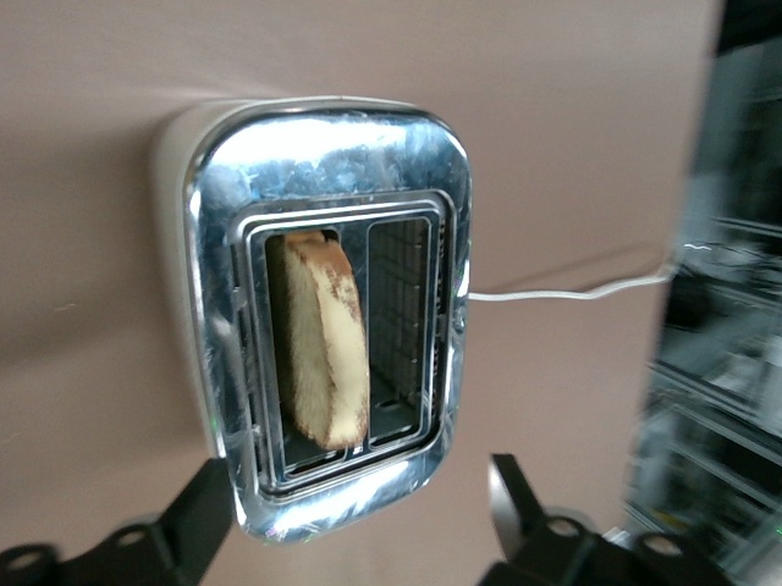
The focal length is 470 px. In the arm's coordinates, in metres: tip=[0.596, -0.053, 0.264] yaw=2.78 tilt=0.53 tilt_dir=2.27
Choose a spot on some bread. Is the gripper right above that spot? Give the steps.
Bread: pixel (320, 343)
Spot straight below the gripper: (298, 371)
Error right in the picture ≈ 0.006 m
Error up in the picture ≈ 0.020 m
Picture right, in the arm's axes = (cos(yaw), sin(yaw)) = (cos(2.78), sin(2.78)) = (-0.935, 0.354)
Picture up, in the arm's axes = (-sin(yaw), cos(yaw)) = (-0.354, -0.935)
Move = error right × picture right + error up × picture up = 0.006 × (-0.935, 0.354) + 0.020 × (-0.354, -0.935) = (-0.013, -0.017) m
Target = tip + move = (0.596, -0.053) + (-0.013, -0.017) = (0.583, -0.070) m
Distance to move = √((-0.013)² + (-0.017)²) = 0.021 m
Lined up (within 0.02 m)? 0.021 ≥ 0.02, so no
